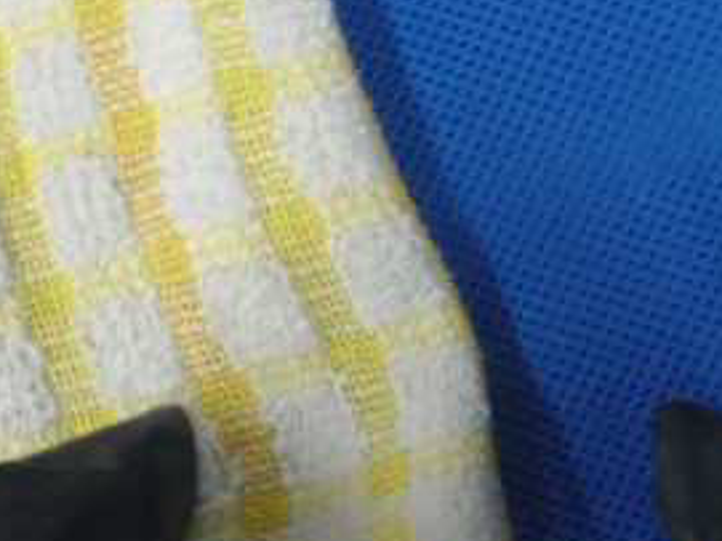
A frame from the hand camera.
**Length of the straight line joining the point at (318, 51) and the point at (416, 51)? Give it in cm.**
Somewhere around 1.0 centimetres.

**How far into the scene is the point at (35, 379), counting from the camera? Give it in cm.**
The point at (35, 379) sits about 17.0 centimetres away.

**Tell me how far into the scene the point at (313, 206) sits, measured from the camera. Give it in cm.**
The point at (313, 206) sits about 16.7 centimetres away.

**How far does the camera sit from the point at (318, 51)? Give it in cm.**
I'd say 17.1 centimetres.

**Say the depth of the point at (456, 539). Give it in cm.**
Roughly 15.9 centimetres from the viewpoint.

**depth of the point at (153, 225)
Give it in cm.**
The camera is 17.1 centimetres from the point at (153, 225).

